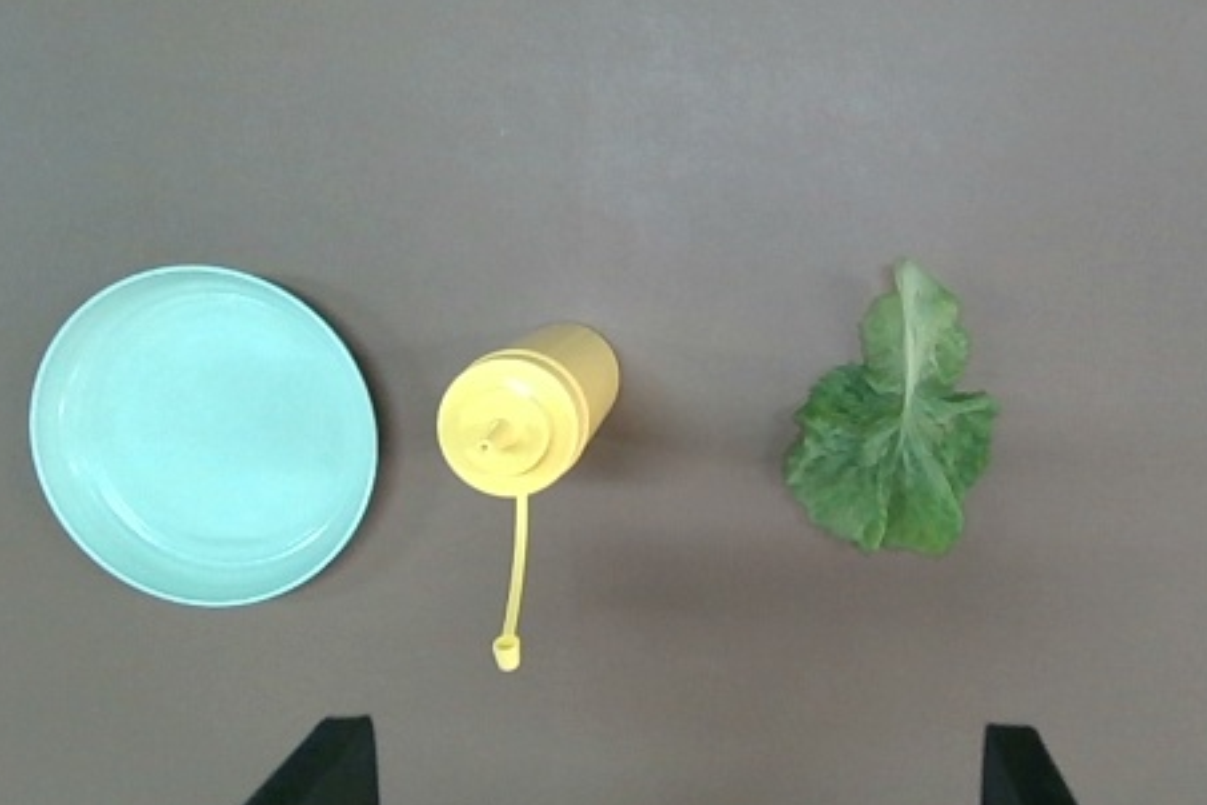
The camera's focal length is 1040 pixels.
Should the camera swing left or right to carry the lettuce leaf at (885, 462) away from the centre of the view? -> left
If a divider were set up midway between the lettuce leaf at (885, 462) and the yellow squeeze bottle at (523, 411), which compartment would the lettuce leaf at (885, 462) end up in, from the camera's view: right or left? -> right
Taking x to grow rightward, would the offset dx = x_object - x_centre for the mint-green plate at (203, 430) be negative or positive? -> negative
